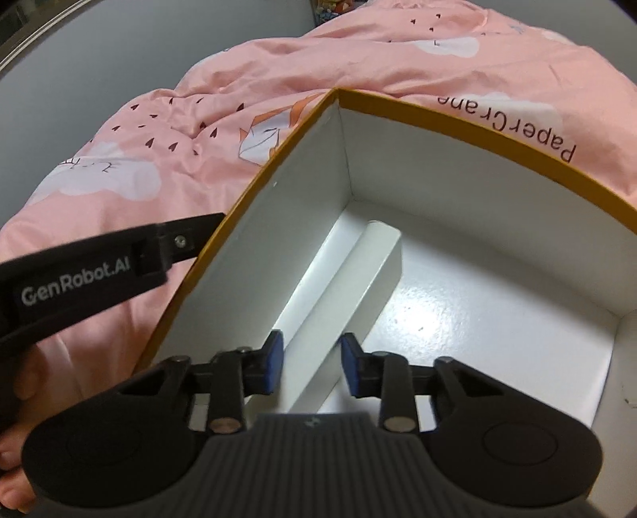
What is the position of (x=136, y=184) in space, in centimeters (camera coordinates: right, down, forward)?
(-18.2, -8.7, 25.9)

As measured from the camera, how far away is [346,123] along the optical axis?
185mm

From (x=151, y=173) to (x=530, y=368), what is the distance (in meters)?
0.40

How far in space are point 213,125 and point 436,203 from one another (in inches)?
11.91

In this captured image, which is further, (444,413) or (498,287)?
(498,287)

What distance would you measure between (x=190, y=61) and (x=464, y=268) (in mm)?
1399

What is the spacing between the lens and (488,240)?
20.7 centimetres

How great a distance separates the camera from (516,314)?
7.64 inches

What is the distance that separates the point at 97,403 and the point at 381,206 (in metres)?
0.24

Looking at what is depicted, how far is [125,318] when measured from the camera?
0.648ft

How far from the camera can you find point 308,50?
337mm

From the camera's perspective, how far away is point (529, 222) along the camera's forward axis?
0.16 metres

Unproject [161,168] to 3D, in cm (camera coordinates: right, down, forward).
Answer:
(-17.6, -11.6, 29.8)

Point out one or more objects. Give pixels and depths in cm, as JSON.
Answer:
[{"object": "long slim white box", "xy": [358, 274], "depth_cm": 15.5}]

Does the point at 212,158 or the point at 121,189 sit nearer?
the point at 121,189

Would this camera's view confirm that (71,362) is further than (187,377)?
Yes

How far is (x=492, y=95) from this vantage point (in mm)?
256

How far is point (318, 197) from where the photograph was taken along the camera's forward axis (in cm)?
20.7
